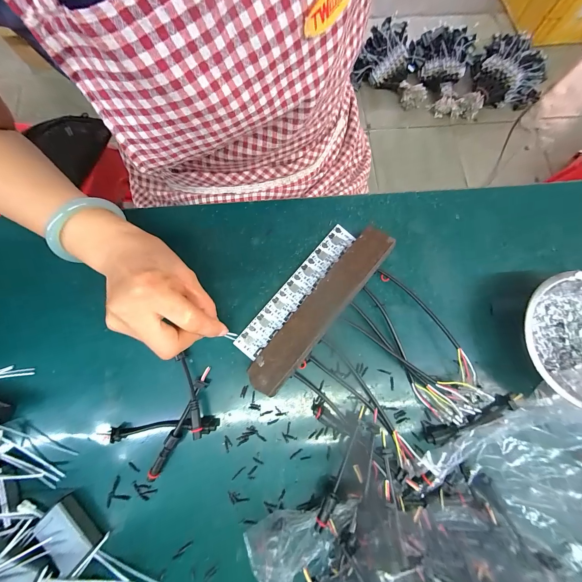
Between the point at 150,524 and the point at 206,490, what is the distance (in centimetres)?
5.5

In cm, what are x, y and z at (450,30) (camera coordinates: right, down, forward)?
(70.7, -115.3, 112.0)

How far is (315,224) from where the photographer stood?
295mm

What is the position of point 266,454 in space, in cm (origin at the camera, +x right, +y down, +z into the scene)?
(-2.4, 15.9, 24.6)

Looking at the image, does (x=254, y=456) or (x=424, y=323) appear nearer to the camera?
(x=254, y=456)

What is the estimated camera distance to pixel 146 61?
0.14m

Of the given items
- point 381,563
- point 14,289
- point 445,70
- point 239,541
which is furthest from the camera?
point 445,70

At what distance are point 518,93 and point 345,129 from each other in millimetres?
1402

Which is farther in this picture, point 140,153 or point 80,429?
point 80,429

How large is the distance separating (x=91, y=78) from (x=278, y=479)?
33.6 cm

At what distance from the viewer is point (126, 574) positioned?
21.8cm

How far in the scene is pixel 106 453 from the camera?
24.3 cm

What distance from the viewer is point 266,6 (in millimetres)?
145

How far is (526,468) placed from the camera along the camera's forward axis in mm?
248

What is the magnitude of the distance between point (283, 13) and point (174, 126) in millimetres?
95

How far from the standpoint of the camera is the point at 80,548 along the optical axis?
0.21 m

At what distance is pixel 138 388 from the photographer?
254 mm

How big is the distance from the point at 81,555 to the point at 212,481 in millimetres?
110

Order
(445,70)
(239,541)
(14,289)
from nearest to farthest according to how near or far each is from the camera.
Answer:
(239,541)
(14,289)
(445,70)

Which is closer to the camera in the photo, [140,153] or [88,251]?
[140,153]

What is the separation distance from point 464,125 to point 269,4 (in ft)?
4.81

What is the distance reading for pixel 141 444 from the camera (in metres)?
0.24

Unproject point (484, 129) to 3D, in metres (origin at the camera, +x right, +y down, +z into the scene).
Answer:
(0.911, -0.763, 1.192)
